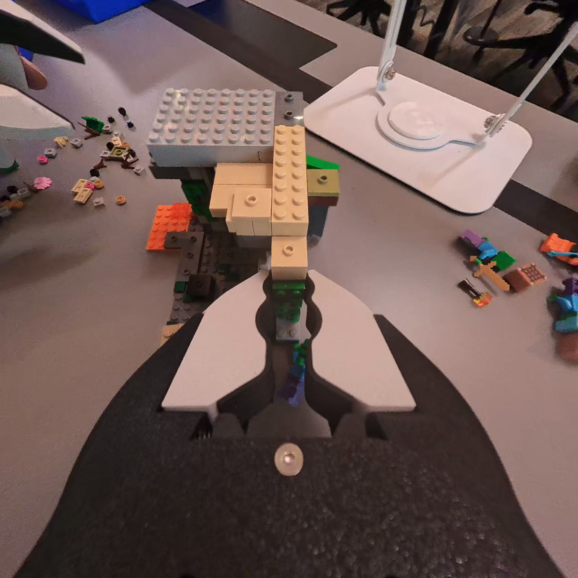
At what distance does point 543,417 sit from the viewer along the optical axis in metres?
0.16

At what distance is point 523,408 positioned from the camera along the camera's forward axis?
0.16 meters

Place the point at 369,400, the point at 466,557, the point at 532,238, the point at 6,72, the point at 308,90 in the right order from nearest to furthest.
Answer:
1. the point at 466,557
2. the point at 369,400
3. the point at 6,72
4. the point at 532,238
5. the point at 308,90

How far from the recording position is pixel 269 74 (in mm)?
322

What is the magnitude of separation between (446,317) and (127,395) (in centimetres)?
20.6

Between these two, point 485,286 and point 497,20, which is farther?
point 497,20

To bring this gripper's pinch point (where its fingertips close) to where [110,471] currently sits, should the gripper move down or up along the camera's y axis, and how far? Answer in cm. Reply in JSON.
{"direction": "down", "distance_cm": 4.7}

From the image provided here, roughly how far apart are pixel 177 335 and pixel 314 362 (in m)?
0.05

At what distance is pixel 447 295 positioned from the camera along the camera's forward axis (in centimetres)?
19.6

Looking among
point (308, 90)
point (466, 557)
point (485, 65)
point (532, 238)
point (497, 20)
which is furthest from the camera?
point (497, 20)

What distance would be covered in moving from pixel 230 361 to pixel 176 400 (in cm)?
1.8

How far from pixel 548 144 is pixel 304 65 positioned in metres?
0.31

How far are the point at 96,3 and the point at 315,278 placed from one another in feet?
1.85

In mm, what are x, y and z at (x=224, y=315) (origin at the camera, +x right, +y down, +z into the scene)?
(-25, 10, 94)

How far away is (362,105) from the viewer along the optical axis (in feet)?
0.95

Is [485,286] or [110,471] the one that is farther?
[485,286]

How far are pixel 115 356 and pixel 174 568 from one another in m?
0.17

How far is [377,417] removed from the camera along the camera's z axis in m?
0.06

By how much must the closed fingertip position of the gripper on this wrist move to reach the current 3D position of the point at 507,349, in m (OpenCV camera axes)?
(0.160, 0.053, 0.034)

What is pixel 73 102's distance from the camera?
11.52 inches

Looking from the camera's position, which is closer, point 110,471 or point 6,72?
point 110,471

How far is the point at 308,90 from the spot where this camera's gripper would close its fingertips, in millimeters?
296

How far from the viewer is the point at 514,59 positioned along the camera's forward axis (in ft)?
5.53

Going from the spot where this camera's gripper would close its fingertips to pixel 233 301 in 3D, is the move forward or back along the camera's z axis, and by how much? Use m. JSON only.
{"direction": "back", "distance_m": 0.043}

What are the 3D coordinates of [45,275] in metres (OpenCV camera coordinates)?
(-0.199, -0.011, 0.199)

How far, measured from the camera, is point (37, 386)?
164mm

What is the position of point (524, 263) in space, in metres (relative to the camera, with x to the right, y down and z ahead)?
(0.202, -0.022, 0.208)
